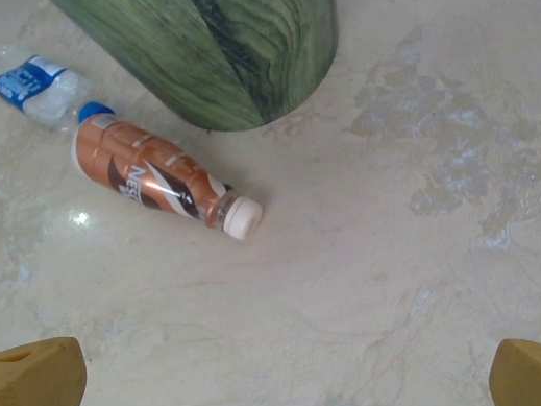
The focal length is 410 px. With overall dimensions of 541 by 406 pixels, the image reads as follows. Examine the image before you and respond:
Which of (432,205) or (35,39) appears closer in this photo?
(432,205)

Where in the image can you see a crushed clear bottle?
(38, 81)

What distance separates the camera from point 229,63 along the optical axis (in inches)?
11.13

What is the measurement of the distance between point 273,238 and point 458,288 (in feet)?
0.47

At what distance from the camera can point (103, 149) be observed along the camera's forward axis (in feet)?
1.08

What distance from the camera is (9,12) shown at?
52.5 cm

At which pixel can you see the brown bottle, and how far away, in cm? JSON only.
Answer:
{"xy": [156, 182], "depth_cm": 32.0}

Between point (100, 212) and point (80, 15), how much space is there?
0.621ft

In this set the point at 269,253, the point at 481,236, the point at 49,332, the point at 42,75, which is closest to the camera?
the point at 481,236

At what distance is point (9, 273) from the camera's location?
392mm

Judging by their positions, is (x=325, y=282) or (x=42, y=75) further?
(x=42, y=75)

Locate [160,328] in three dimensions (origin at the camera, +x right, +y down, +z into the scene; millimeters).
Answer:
(-89, 101, 333)

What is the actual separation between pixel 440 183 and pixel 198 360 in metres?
0.23

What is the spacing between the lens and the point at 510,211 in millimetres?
290

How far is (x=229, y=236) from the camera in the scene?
1.125 feet

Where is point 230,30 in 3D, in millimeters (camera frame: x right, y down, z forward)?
(-24, -107, 257)

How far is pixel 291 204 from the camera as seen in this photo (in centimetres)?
33.8

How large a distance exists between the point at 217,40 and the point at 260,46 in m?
0.03

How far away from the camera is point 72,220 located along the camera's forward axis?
39.2 cm

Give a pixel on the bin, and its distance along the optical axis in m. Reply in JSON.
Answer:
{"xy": [215, 36], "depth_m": 0.256}
